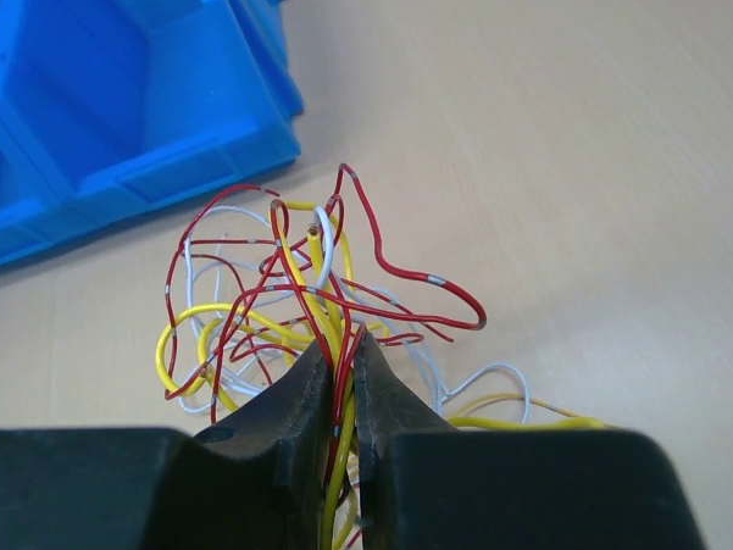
**Where along the depth axis is the spot at pixel [527, 549], counting from the camera?
[a] 0.029 m
[b] 0.061 m**
a

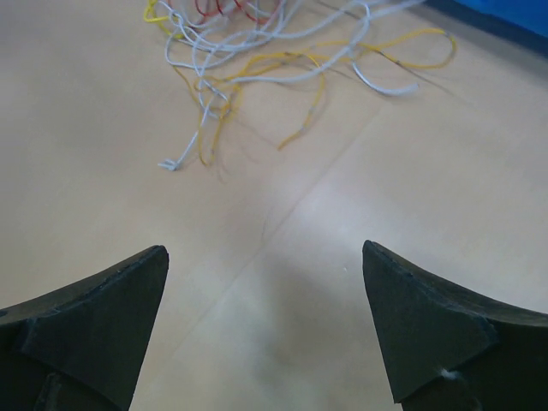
**Where along the depth axis is the spot at pixel [406, 300], counting from the camera?
[a] 0.029 m
[b] 0.100 m
[c] 0.183 m
[d] 0.054 m**
b

